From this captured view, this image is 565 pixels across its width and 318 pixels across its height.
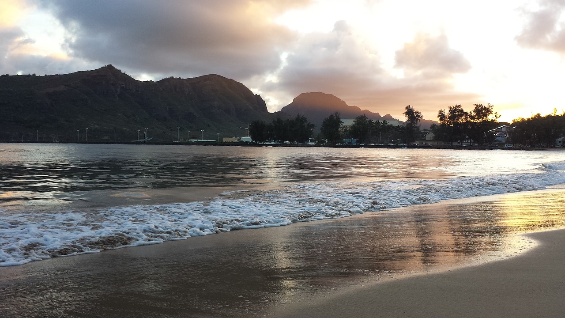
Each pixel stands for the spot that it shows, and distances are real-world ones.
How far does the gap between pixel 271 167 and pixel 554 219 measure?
23.4m

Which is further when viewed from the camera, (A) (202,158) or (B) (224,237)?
(A) (202,158)

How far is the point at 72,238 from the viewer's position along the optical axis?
697 centimetres

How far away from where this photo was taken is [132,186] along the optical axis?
16219 millimetres

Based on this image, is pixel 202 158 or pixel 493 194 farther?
pixel 202 158

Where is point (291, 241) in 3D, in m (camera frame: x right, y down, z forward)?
(0.16, 1.54, 7.06)

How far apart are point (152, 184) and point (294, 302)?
47.6ft

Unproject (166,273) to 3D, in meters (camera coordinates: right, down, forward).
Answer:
(-1.55, 1.53, 5.09)

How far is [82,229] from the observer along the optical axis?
25.6 feet

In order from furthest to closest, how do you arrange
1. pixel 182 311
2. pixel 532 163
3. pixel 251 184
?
pixel 532 163
pixel 251 184
pixel 182 311

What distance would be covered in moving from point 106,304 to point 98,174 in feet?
66.8

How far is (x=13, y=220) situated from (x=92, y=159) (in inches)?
1450

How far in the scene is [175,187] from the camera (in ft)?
53.4

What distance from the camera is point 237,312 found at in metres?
3.82

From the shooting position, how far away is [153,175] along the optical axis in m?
22.4

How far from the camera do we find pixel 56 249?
6312 mm

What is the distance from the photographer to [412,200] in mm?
13125

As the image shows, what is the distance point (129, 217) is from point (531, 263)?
26.4 ft

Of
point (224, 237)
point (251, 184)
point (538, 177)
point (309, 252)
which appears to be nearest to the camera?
point (309, 252)

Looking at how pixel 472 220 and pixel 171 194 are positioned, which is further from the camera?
pixel 171 194

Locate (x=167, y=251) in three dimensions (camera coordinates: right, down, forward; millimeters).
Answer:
(-1940, 1560, 6402)

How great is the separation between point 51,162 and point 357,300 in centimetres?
3798

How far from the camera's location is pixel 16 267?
546 centimetres
